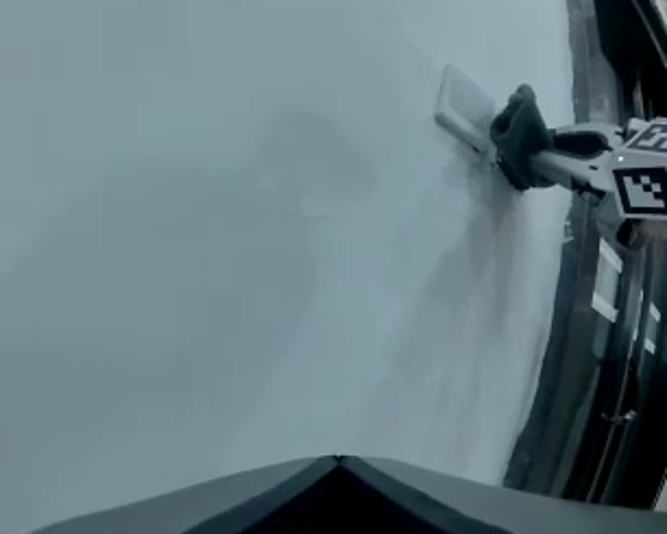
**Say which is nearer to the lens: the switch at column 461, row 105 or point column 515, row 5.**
the switch at column 461, row 105

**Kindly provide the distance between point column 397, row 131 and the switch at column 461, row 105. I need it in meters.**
~0.107 metres

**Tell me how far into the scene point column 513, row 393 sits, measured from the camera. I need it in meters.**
~0.407 metres

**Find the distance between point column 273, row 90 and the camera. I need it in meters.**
~0.267 metres

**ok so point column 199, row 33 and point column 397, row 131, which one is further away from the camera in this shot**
point column 397, row 131

